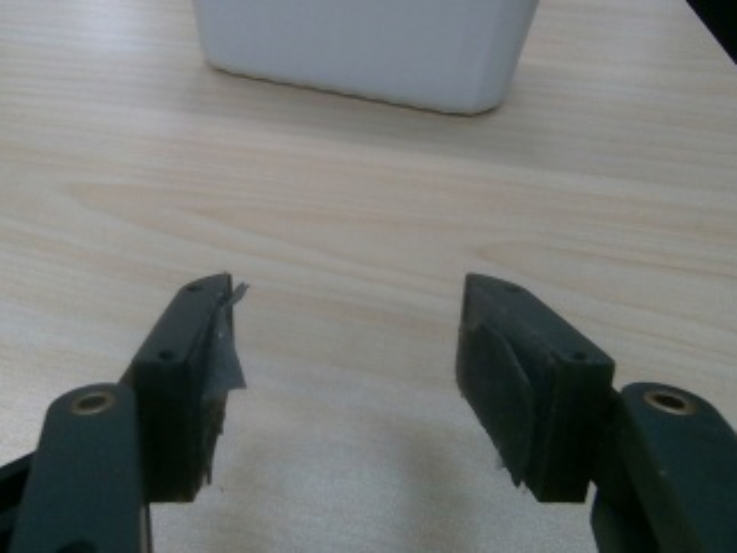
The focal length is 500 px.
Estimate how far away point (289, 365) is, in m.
0.137
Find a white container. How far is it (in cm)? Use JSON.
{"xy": [418, 51], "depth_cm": 20.0}
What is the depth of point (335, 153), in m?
0.201
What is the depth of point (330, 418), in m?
0.127
